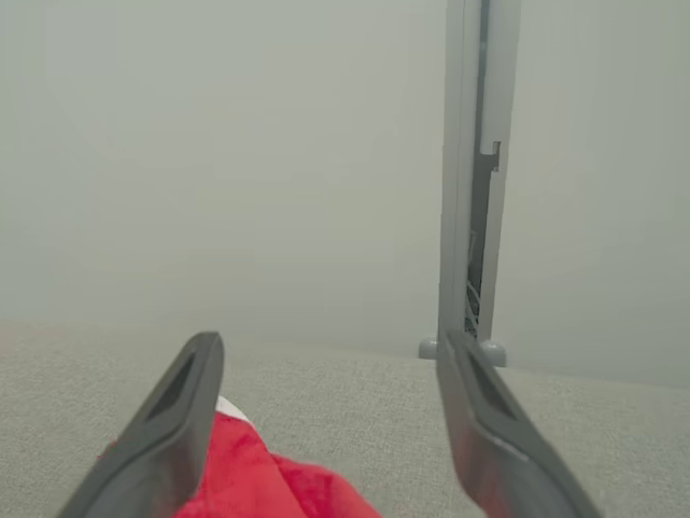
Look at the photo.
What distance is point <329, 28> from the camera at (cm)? The camera is 63.2 cm from point <329, 28>.
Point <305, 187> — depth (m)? It's 0.714 m away.
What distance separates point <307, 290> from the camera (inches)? It's about 30.4 in away.
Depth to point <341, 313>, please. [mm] 769 mm or so.
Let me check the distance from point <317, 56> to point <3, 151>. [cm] ~57.6 cm
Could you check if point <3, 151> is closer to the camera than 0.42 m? No
